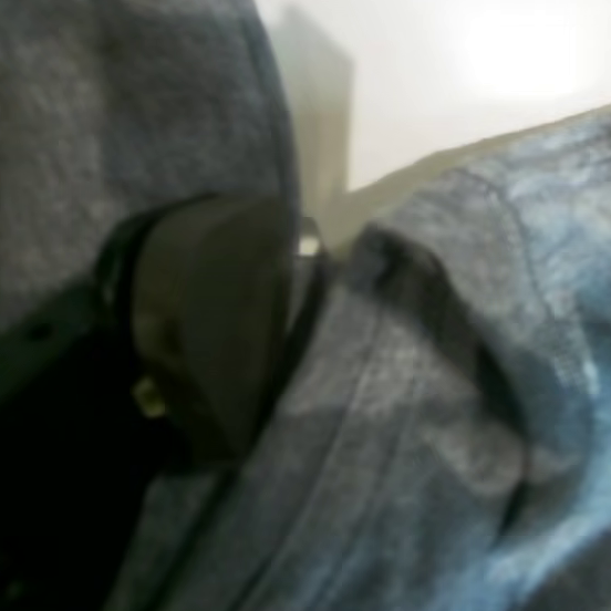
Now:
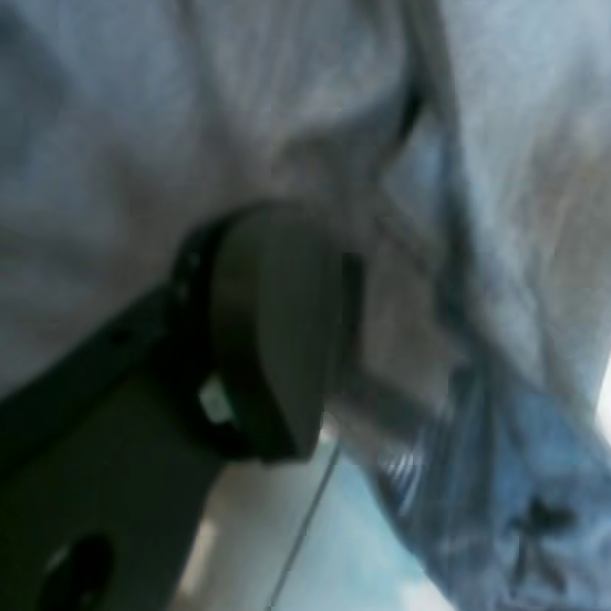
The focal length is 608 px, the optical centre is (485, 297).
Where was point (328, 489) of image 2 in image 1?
out of view
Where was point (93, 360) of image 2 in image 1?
on the gripper
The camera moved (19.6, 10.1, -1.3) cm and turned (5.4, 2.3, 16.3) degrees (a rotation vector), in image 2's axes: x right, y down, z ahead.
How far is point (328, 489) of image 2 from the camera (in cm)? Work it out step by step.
Same point in image 1: out of view, so can't triangulate
Estimated depth ≈ 19.7 cm
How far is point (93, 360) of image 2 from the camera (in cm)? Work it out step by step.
Same point in image 1: it moves with the camera, so can't triangulate
Estimated depth ≈ 7.0 cm
